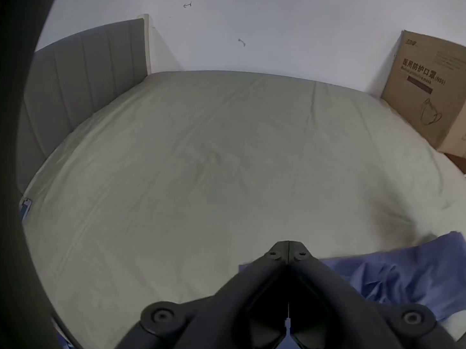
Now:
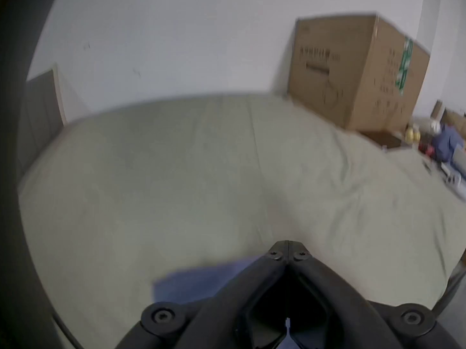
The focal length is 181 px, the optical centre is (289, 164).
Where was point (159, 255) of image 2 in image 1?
[310, 231]
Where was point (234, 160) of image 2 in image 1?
[360, 155]
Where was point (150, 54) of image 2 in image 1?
[260, 29]
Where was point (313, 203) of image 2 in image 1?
[423, 209]
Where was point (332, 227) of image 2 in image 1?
[436, 233]
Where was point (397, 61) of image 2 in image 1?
out of view
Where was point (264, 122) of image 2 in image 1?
[374, 124]
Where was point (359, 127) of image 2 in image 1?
[447, 150]
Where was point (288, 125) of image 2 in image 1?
[393, 133]
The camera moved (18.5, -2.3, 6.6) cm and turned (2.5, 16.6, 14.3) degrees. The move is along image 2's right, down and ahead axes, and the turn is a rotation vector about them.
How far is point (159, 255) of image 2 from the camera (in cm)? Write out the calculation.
In image 1: (310, 231)
Lens distortion: too large to triangulate
Estimated depth ≈ 21.4 cm
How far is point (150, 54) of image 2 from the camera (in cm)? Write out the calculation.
In image 1: (260, 29)
Lens distortion: too large to triangulate
Estimated depth ≈ 65.6 cm
